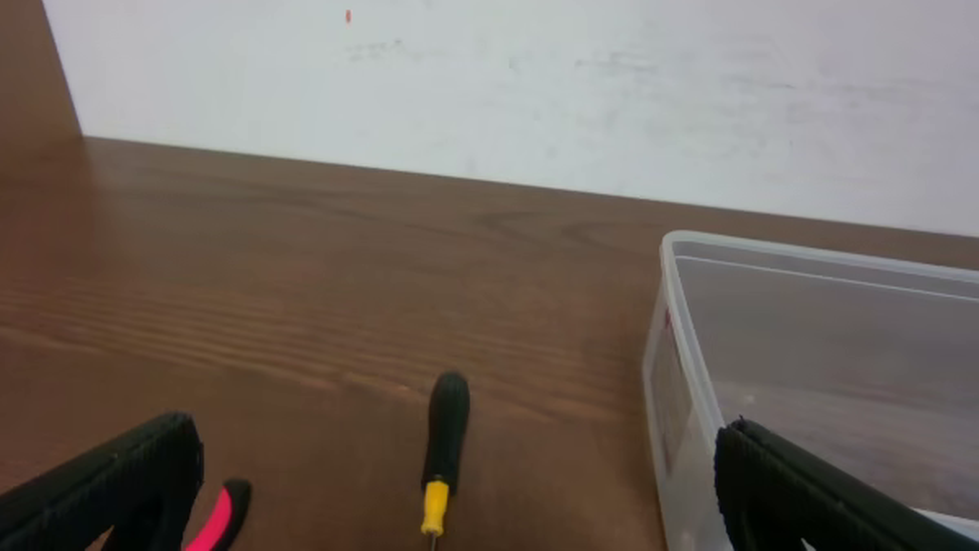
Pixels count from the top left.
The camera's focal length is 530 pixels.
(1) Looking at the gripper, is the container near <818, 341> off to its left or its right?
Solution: The side of the gripper that the container near <818, 341> is on is the right.
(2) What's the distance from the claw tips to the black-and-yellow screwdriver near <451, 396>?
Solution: Measured at the fingertips, my distance to the black-and-yellow screwdriver near <451, 396> is 23.1 centimetres.
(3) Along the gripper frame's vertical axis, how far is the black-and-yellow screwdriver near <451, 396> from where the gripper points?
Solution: The up/down move of the end effector in its own frame that lines it up with the black-and-yellow screwdriver near <451, 396> is 14.4 centimetres down.
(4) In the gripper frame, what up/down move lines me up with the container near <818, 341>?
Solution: The gripper's vertical error to the container near <818, 341>, expressed in its own frame, is 11.9 centimetres down.
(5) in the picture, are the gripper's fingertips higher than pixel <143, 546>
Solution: Yes.
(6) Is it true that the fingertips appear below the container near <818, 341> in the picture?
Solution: Yes.
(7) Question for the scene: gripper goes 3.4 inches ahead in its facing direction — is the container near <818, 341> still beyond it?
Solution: yes
